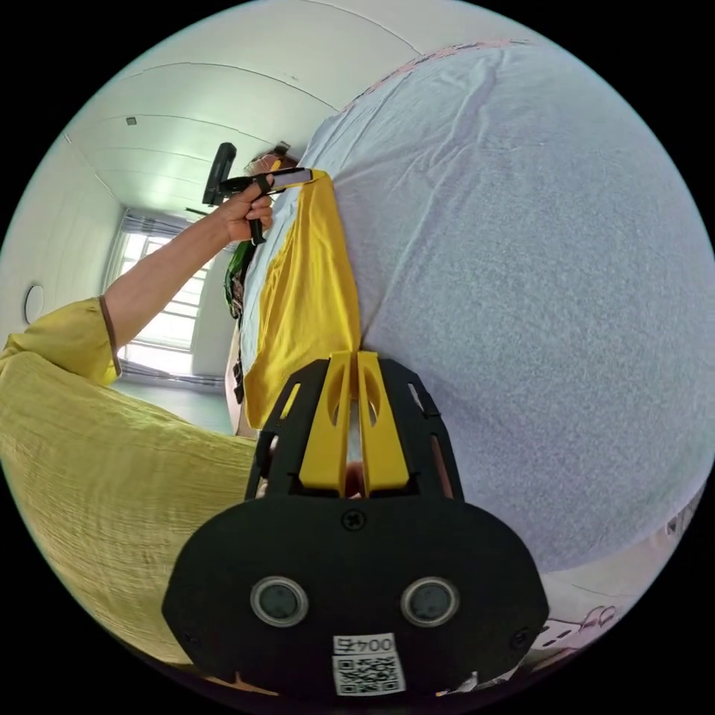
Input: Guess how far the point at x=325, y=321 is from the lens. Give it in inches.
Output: 9.3 in
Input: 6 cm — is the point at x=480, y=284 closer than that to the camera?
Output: no
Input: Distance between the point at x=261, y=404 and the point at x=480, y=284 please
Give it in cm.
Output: 36.9 cm
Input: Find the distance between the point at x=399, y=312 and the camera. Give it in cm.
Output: 17.4 cm
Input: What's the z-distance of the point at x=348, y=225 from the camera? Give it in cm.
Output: 26.0 cm
